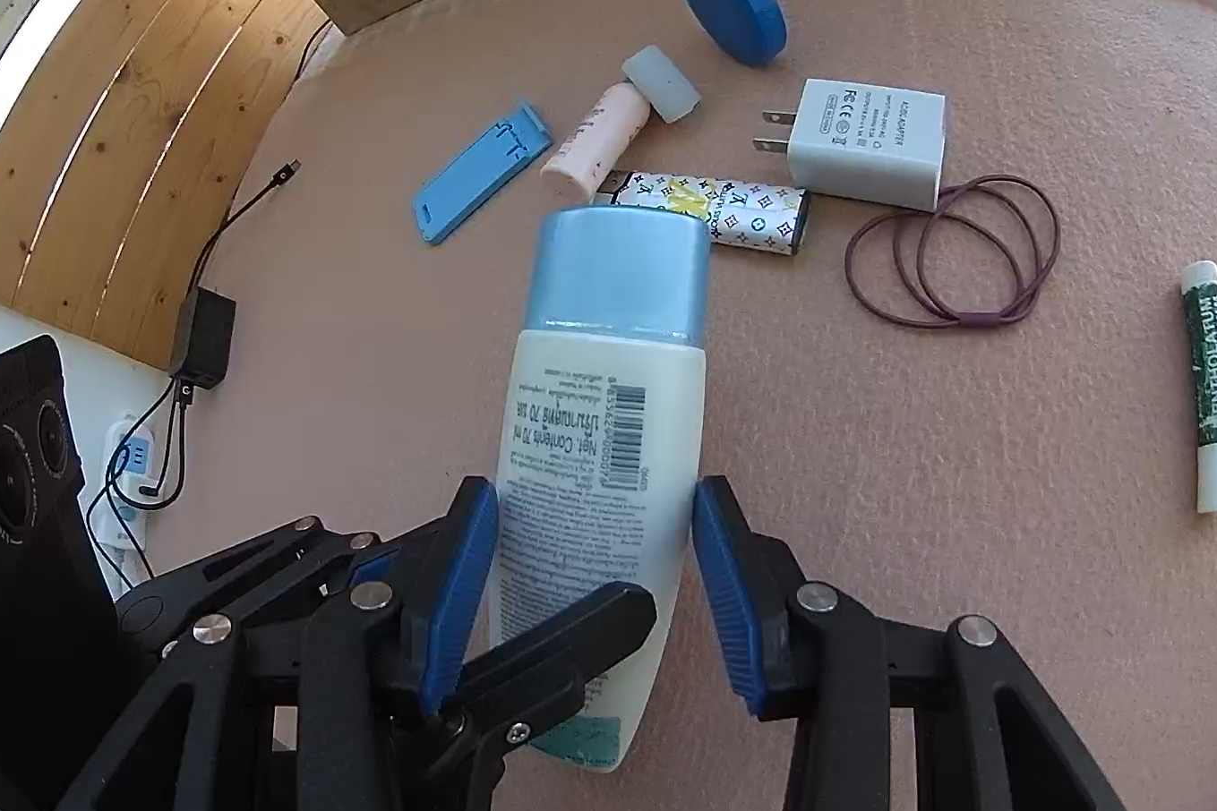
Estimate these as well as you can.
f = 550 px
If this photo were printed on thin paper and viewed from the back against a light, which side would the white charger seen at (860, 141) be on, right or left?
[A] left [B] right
A
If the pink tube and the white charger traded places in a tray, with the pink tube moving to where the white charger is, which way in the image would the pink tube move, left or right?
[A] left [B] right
B
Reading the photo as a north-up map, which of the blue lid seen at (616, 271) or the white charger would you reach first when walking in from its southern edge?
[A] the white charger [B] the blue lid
B
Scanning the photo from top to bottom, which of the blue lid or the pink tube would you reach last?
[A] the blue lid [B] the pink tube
A
